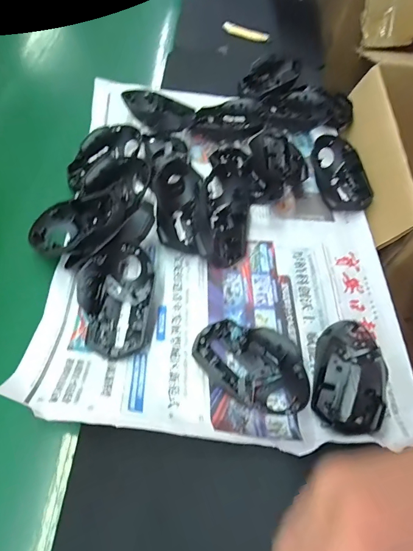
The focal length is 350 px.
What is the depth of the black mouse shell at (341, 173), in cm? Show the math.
Edges: (324, 135), (354, 212)
Actual span ≈ 11.5 cm
Span in the image = √((354 − 324)² + (212 − 135)²) = 83 px
Distance from the camera = focal length × actual span ÷ span in the image = 350 × 11.5 ÷ 83 = 48.5 cm
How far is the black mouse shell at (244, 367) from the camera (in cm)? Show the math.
Edges: (192, 348), (309, 383)
Actual span ≈ 11.8 cm
Span in the image = √((309 − 192)² + (383 − 348)²) = 122 px
Distance from the camera = focal length × actual span ÷ span in the image = 350 × 11.8 ÷ 122 = 33.9 cm
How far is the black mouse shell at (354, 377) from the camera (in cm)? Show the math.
Edges: (355, 320), (346, 435)
Actual span ≈ 11.4 cm
Span in the image = √((355 − 346)² + (435 − 320)²) = 115 px
Distance from the camera = focal length × actual span ÷ span in the image = 350 × 11.4 ÷ 115 = 34.7 cm
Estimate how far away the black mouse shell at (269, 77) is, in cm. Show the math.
Edges: (237, 86), (301, 67)
Actual span ≈ 11.2 cm
Span in the image = √((301 − 237)² + (86 − 67)²) = 67 px
Distance from the camera = focal length × actual span ÷ span in the image = 350 × 11.2 ÷ 67 = 58.5 cm
